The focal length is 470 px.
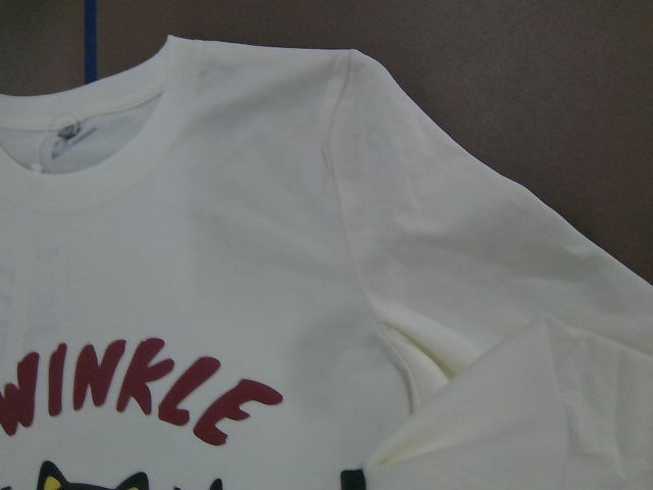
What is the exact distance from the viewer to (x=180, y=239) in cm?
30.7

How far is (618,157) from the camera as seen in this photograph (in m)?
0.254

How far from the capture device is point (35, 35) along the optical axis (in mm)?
366

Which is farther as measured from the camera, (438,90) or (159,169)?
(159,169)

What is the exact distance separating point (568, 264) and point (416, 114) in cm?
12.1

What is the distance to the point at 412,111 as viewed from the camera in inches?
11.22

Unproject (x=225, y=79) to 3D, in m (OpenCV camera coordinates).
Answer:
(-0.069, -0.111, 0.319)

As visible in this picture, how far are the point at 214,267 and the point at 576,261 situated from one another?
20.8 cm

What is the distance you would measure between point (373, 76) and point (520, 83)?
0.284 feet

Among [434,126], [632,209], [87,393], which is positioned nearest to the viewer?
[632,209]

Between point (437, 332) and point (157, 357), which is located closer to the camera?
point (437, 332)

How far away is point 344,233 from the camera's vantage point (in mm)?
282

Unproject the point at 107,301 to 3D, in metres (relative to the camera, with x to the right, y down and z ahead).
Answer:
(-0.145, 0.038, 0.310)

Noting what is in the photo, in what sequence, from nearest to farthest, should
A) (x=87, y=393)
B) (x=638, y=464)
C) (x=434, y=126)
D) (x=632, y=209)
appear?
1. (x=638, y=464)
2. (x=632, y=209)
3. (x=434, y=126)
4. (x=87, y=393)

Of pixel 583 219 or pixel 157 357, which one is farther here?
pixel 157 357

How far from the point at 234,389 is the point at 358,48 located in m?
0.224

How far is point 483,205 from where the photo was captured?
0.266 meters

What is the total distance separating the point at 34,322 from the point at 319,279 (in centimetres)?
20.2

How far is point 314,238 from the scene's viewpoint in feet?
0.933

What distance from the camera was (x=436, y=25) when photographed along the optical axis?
11.44 inches

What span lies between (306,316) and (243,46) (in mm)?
187

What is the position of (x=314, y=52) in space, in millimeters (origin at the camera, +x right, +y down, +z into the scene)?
(-8, -124, 307)

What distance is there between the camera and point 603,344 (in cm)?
23.6
